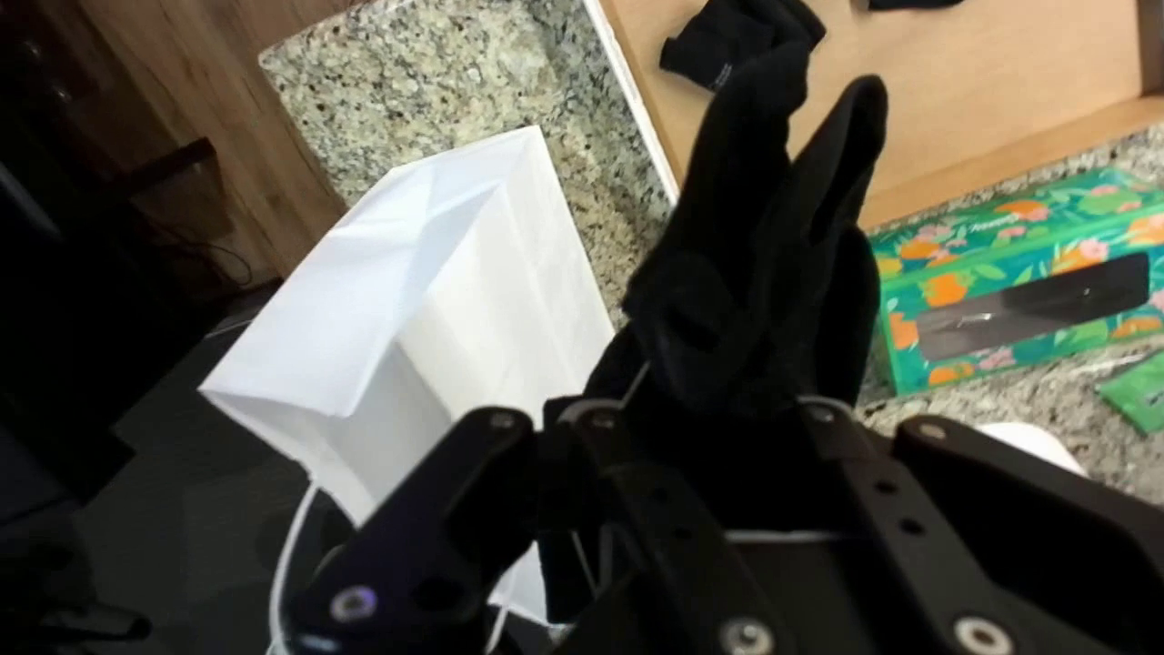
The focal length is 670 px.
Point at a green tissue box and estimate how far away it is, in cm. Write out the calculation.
Pixel: (1024, 278)
Opposite edges: (1004, 198), (1046, 359)
Size in pixels = √((1046 - 1004)² + (359 - 198)²) = 166 px
Real size ≈ 14.3 cm
Depth = focal length · real size / size in pixels = 670 · 14.3 / 166 = 57.7 cm
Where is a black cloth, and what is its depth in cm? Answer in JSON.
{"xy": [737, 28], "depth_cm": 51.6}
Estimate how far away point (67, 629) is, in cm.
249.6
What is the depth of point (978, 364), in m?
0.582
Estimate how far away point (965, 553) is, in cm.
8.3
